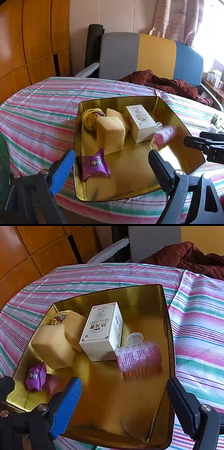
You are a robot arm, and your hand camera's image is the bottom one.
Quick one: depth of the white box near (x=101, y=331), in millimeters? It's 220 millimeters away.
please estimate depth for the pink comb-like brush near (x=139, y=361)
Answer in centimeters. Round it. The camera is 19 centimeters from the pink comb-like brush near (x=139, y=361).
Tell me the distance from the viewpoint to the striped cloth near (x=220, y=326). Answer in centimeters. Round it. It's roughly 22 centimeters from the lens.
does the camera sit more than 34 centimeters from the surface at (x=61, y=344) Nope.
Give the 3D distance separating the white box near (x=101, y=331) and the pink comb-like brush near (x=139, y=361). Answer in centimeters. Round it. Close to 7 centimeters.
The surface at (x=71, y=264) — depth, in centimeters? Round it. Roughly 109 centimeters from the viewpoint.
